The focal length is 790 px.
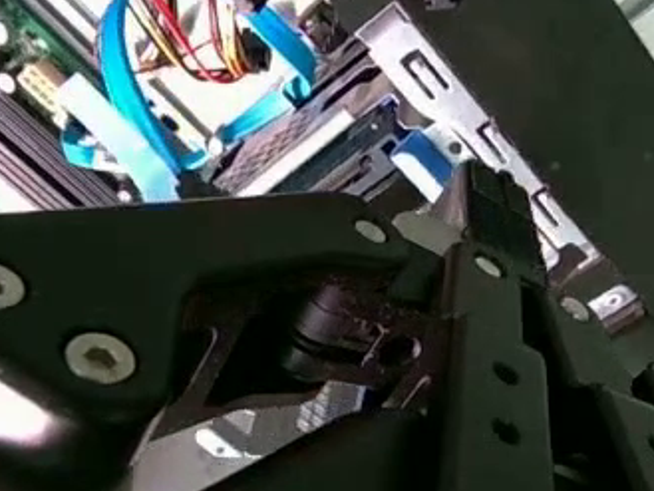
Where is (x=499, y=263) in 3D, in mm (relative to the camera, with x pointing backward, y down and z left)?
(-124, 3, -28)

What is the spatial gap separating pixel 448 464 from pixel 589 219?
4.90 inches

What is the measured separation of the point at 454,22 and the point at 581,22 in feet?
0.09

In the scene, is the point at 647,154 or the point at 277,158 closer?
the point at 647,154

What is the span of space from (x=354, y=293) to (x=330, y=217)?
0.01 m

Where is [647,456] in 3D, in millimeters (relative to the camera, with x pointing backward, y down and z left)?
(-86, 24, -37)

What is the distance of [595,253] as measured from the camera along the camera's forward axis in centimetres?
19.5

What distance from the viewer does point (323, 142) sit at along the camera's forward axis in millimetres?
211

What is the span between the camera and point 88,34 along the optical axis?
1.151 feet

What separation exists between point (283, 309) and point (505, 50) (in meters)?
0.09

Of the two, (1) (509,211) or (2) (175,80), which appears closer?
(1) (509,211)

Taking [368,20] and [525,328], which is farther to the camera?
[368,20]

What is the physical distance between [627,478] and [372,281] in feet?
0.14

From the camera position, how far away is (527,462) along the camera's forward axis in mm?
78

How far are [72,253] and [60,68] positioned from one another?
28.8 centimetres

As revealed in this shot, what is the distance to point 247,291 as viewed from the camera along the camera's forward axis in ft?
0.32

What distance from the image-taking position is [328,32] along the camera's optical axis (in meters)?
0.30

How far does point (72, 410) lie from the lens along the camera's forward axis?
0.07m

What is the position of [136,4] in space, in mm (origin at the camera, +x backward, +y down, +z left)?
(-267, -78, 61)

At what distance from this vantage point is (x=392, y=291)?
0.11 m

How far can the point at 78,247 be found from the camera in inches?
3.42

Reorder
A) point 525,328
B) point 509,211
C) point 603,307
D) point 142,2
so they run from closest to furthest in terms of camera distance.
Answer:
1. point 525,328
2. point 509,211
3. point 603,307
4. point 142,2

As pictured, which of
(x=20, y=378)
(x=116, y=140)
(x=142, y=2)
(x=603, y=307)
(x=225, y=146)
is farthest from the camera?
(x=225, y=146)
